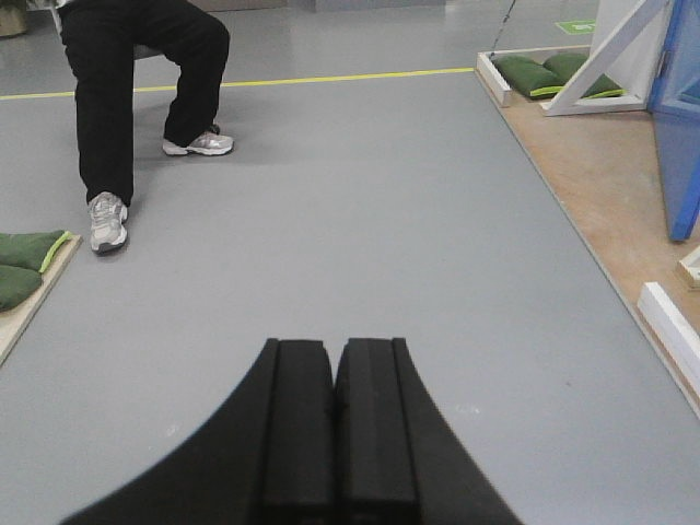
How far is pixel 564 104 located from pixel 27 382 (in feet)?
6.93

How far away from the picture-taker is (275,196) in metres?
1.92

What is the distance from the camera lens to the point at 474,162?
79.45 inches

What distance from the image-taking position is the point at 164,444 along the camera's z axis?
43.77 inches

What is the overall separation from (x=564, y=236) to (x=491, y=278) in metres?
0.30

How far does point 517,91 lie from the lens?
8.168 ft

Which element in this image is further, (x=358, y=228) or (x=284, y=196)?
(x=284, y=196)

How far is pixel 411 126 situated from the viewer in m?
2.31

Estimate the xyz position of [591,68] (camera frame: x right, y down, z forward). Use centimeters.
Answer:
(100.7, -67.4, 214.8)

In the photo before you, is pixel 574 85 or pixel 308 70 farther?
pixel 308 70

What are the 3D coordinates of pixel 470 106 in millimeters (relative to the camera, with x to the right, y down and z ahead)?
(606, -595, 2438)

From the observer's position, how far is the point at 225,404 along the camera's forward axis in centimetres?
12.2

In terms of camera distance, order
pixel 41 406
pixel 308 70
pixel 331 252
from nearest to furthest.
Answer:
pixel 41 406, pixel 331 252, pixel 308 70

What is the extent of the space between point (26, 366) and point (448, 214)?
4.112 feet

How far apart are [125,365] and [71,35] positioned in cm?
125.9

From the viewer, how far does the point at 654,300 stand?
1240 mm

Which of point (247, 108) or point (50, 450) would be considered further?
point (247, 108)

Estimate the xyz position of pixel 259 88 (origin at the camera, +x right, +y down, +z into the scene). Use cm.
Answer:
(-39.9, -78.9, 283.2)

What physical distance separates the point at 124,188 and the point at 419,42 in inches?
84.73

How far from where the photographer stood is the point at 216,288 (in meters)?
1.52

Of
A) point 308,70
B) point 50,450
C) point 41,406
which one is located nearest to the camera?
point 50,450

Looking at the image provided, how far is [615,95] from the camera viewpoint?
2336mm

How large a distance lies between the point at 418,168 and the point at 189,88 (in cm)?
93.8
